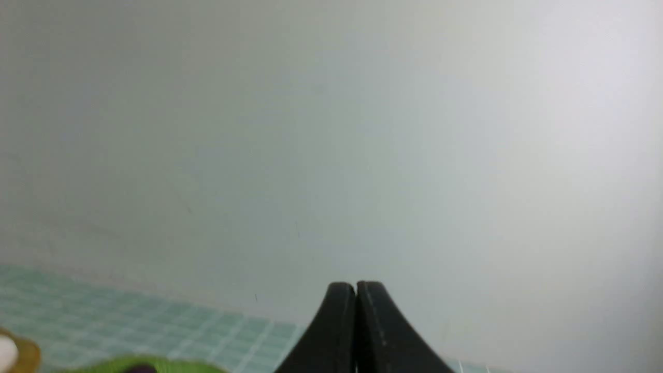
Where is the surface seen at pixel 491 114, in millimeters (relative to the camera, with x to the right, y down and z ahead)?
(192, -103, 605)

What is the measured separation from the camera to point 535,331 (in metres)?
0.662

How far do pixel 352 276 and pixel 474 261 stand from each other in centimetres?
17.2

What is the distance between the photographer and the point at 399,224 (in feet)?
2.143

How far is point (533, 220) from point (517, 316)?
5.53 inches

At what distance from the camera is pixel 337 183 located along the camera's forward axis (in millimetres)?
653

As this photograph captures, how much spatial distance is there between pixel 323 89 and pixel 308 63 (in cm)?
3.9

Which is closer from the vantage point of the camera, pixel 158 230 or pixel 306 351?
pixel 306 351

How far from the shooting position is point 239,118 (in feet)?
2.150

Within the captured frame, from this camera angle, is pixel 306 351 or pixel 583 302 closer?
pixel 306 351

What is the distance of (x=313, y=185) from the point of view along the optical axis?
0.659 meters

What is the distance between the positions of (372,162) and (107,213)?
1.344 ft

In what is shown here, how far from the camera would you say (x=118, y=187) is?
2.309 feet

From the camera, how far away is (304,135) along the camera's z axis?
0.646 meters

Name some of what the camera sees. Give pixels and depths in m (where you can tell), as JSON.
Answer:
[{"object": "green plate", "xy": [174, 366]}, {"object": "wall", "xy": [331, 130], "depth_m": 0.639}]

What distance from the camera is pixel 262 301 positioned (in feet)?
2.330

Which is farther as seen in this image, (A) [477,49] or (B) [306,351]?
(A) [477,49]

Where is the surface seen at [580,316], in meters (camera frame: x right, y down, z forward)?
(0.328, 0.167, 0.648)
